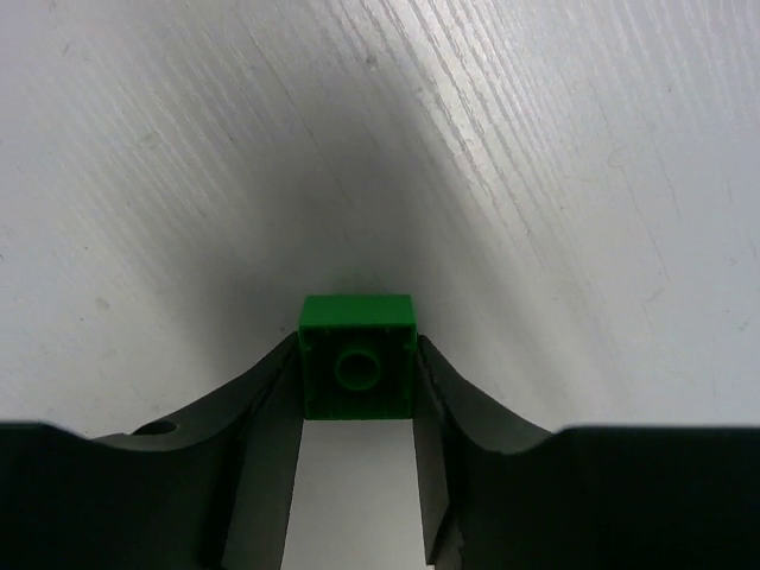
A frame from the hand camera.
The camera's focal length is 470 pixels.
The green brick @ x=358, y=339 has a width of 3.1 centimetres.
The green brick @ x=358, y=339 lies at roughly 12.8 centimetres from the camera.
